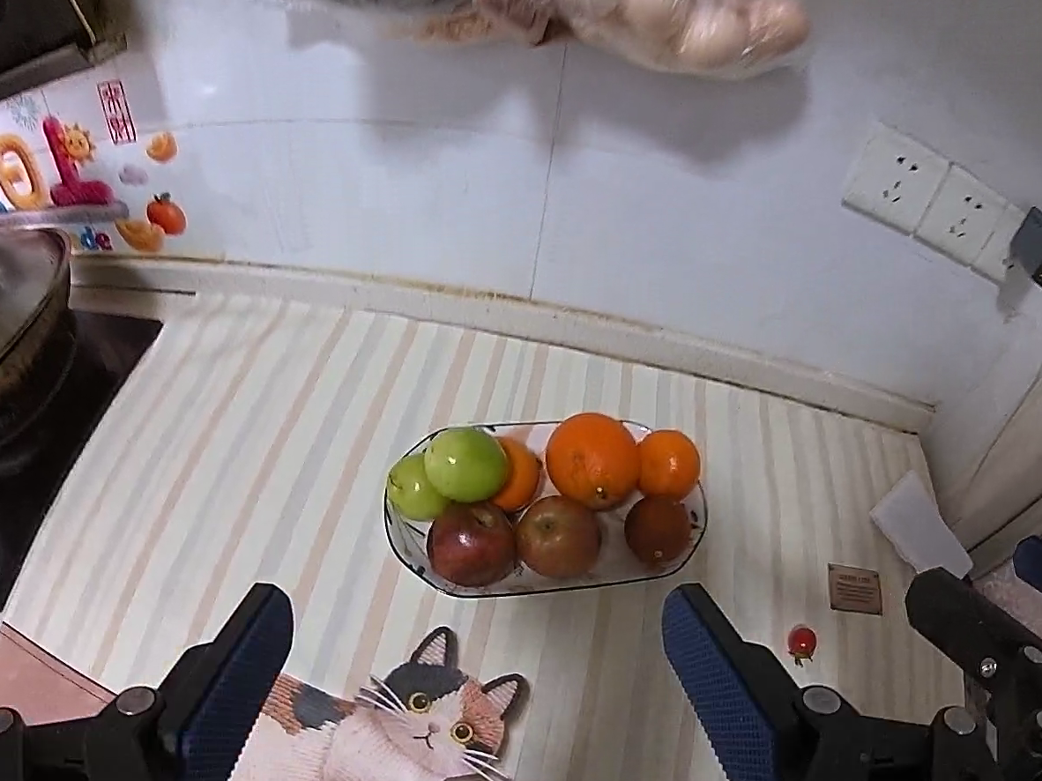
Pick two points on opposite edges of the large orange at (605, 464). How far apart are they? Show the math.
Real span ~ 7.8 cm
Opposite edges: (551, 437), (638, 481)
Apparent span = sqrt((638 - 551)**2 + (481 - 437)**2) = 97 px
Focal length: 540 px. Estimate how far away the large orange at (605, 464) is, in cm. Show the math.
Distance from the camera = focal length * real span / apparent span = 540 * 7.8 / 97 = 43.4 cm
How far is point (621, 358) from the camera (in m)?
0.579
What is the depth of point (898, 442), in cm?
53.4
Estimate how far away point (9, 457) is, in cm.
43.8
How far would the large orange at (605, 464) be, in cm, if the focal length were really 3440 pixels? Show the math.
Distance from the camera = focal length * real span / apparent span = 3440 * 7.8 / 97 = 276.6 cm
